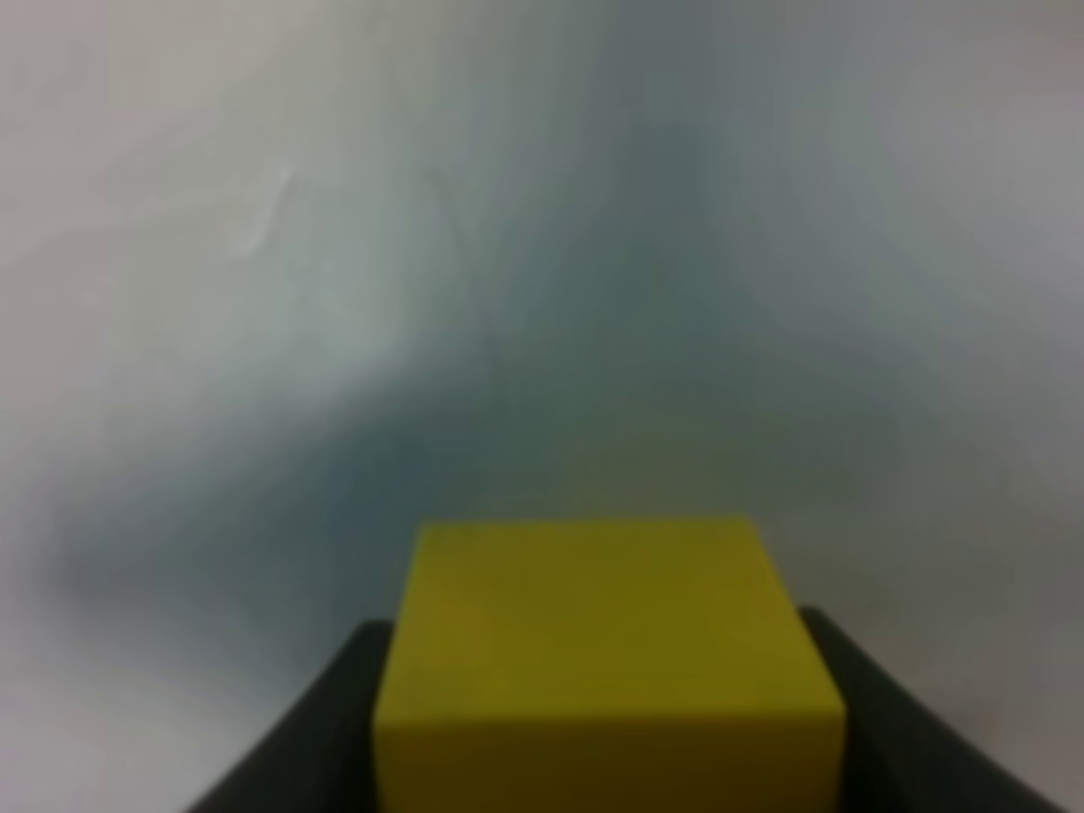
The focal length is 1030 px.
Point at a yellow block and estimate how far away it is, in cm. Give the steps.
Position in the image: (585, 668)
Edges: (388, 666), (822, 666)
Apparent span = 822 − 388 = 434 px
True span ≈ 4.2 cm
Distance from the camera = focal length × true span ÷ apparent span = 1030 × 4.2 ÷ 434 = 10.0 cm
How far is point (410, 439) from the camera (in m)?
0.143
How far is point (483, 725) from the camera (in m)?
0.093
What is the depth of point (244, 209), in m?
0.136
